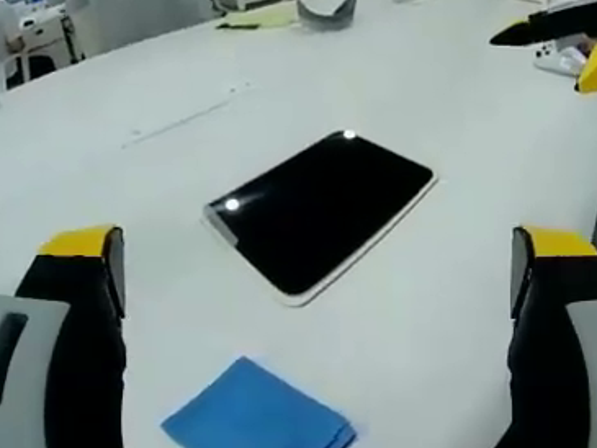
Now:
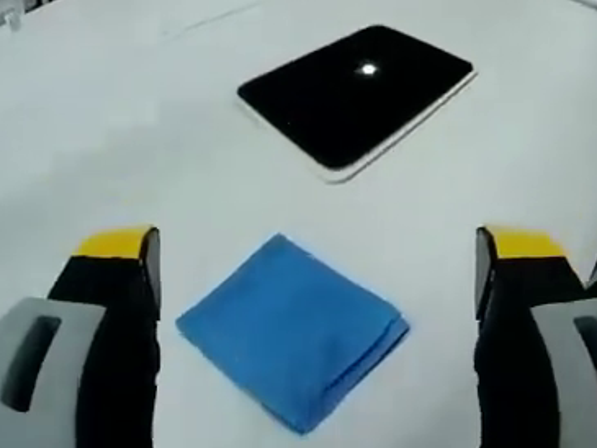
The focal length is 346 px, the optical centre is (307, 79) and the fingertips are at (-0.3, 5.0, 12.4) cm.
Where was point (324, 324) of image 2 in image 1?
[281, 432]
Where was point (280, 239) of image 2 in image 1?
[244, 361]
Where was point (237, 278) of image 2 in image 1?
[208, 393]
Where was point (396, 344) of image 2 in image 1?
out of view
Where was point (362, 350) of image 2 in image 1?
out of view
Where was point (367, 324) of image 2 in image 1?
[318, 432]
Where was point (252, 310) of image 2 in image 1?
[221, 419]
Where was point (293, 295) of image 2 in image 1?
[255, 407]
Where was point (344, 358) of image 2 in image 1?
out of view
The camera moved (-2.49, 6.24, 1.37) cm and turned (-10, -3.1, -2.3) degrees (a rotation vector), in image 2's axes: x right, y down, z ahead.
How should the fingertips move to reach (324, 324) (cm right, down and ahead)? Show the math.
Same point in image 1: (281, 432)
Lens distortion: too large to triangulate
Depth ~ 15.5 cm
Right of the camera ~ 0.9 cm
Down from the camera ~ 13.4 cm
From the fingertips = (right, down, depth) - fingertips = (0.9, 13.4, 15.5) - (-0.3, 5.0, 12.4) = (1.2, 8.4, 3.1) cm
If I closed now, would that point be between the fingertips? no
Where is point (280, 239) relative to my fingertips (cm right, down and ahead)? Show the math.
Same point in image 1: (244, 361)
Lens distortion: too large to triangulate
Depth ~ 20.6 cm
Right of the camera ~ -1.8 cm
Down from the camera ~ 10.3 cm
From the fingertips = (right, down, depth) - fingertips = (-1.8, 10.3, 20.6) - (-0.3, 5.0, 12.4) = (-1.5, 5.3, 8.2) cm
If I closed now, would that point be between the fingertips? no
